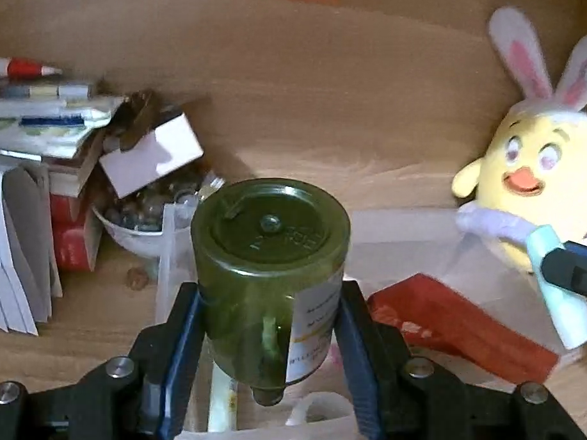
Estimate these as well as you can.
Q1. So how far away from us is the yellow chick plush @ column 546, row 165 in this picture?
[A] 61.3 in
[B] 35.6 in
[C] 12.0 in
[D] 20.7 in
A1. C

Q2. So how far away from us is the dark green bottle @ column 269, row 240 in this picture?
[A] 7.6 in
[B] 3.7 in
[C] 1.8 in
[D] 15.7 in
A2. B

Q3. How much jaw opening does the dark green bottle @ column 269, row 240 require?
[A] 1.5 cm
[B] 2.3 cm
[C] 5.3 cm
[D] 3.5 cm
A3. D

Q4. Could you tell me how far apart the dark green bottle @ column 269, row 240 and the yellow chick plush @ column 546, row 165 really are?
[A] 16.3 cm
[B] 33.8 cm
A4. B

